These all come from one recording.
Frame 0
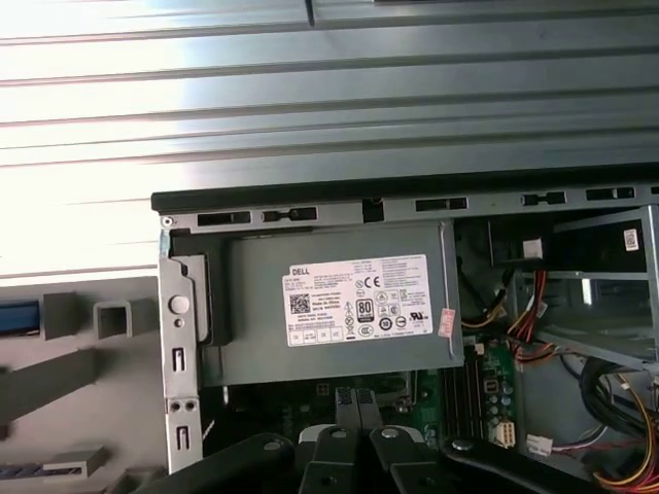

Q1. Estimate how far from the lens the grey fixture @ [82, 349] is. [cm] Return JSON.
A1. {"answer_cm": 35.6}

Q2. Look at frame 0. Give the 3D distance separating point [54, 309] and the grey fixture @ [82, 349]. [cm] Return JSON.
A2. {"answer_cm": 4.5}

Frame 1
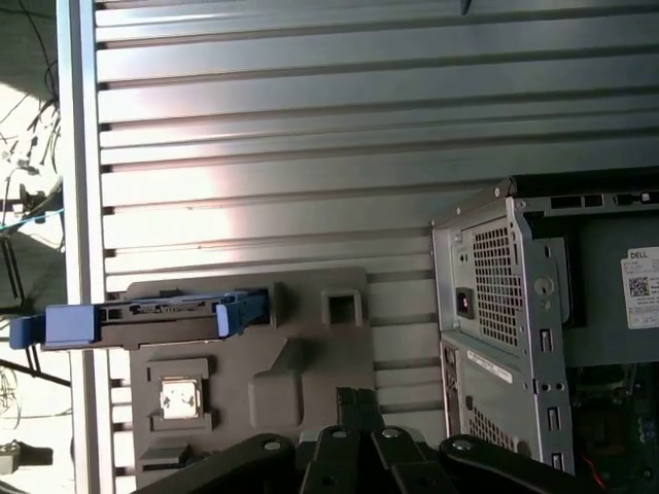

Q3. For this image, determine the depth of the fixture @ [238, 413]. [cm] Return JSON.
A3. {"answer_cm": 35.9}

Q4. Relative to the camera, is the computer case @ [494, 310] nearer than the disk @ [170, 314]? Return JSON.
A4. {"answer": false}

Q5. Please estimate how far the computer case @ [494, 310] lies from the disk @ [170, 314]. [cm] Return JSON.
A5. {"answer_cm": 20.1}

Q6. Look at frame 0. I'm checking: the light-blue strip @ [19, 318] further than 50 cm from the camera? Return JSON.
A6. {"answer": false}

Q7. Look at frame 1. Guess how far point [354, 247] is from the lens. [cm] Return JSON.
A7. {"answer_cm": 37.5}

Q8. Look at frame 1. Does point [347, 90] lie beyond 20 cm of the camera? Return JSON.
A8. {"answer": true}

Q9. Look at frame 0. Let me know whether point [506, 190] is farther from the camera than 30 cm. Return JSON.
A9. {"answer": false}

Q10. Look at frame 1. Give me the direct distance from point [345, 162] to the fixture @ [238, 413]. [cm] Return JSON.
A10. {"answer_cm": 24.7}

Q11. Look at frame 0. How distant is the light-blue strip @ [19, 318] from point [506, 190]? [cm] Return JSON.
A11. {"answer_cm": 35.0}

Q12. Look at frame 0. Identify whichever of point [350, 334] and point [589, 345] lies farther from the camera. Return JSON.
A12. {"answer": "point [589, 345]"}

